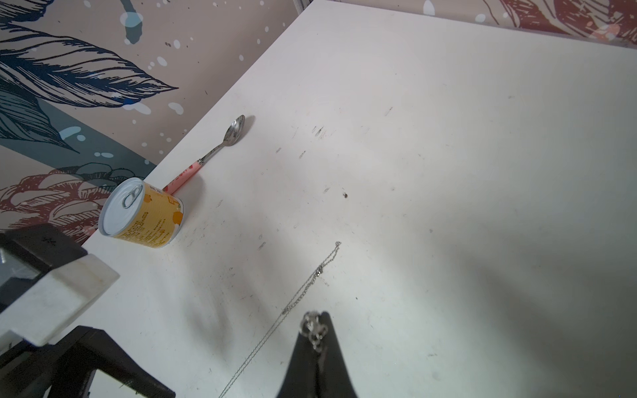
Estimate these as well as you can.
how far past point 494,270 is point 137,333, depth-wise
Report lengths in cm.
Around 9.8 centimetres, I think.

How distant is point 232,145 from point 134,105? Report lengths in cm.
Straight line: 21.0 centimetres.

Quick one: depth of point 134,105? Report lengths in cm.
Depth: 39.6 centimetres.

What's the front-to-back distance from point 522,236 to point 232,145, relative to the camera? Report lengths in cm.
It's 17.5 centimetres farther away.

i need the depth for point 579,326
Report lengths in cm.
Estimated at 14.7 centimetres.

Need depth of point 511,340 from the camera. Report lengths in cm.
I'd say 15.5 centimetres.

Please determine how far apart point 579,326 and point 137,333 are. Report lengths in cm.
Roughly 41.8 centimetres.

